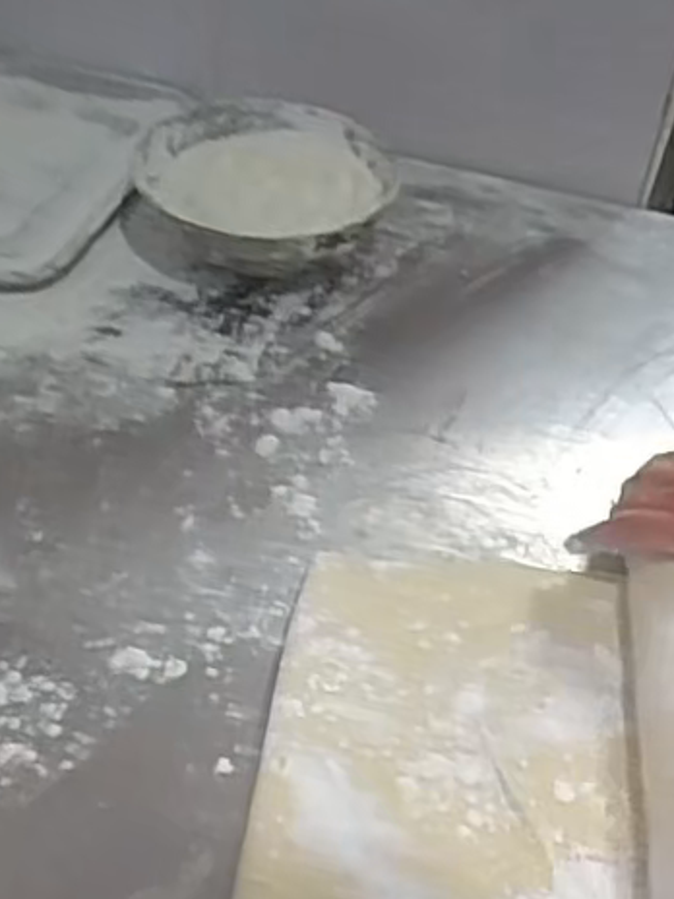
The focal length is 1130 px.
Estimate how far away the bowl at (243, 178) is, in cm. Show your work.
Endpoints: (135, 189), (398, 189)
Physical span ≈ 19.1 cm
Span in pixels = 398 − 135 = 263 px
Depth = focal length × physical span / span in pixels = 1130 × 19.1 / 263 = 82.1 cm
